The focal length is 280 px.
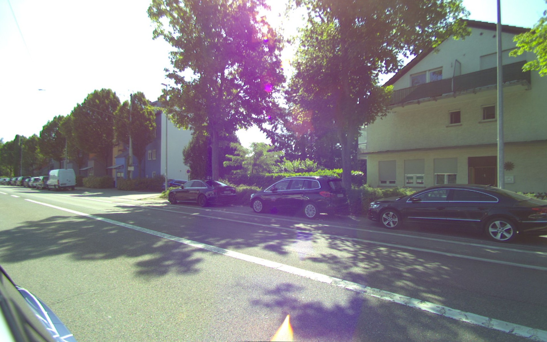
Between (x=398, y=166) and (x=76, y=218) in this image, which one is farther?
(x=398, y=166)

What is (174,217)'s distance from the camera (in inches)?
423

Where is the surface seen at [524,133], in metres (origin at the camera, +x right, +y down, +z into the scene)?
(12.75, -1.76, 14.21)

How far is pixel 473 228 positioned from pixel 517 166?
1016cm

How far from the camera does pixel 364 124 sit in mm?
12468

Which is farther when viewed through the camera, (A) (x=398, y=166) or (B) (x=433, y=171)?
(A) (x=398, y=166)

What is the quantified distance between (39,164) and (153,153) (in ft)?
184

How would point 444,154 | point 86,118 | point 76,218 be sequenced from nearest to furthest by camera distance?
point 76,218 < point 444,154 < point 86,118

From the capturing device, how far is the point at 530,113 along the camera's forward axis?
46.1 feet

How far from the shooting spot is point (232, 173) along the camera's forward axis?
24.0 metres

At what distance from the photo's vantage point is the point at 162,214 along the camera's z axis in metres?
11.4

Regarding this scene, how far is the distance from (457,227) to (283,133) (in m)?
32.1

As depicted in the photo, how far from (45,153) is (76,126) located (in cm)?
2166

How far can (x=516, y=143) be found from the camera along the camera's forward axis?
13.5 metres

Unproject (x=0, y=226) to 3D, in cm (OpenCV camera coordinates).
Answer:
(-801, 162, 846)

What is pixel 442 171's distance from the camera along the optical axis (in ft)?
55.8

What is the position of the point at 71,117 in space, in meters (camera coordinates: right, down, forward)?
(-27.07, -6.97, 38.94)

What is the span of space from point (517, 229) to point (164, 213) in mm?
11505

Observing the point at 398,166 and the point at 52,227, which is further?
the point at 398,166

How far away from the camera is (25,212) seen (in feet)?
38.9

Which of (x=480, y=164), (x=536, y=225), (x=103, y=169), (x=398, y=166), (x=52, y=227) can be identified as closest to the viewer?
(x=536, y=225)

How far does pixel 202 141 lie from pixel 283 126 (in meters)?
13.9

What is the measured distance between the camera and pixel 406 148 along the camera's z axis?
18587 mm
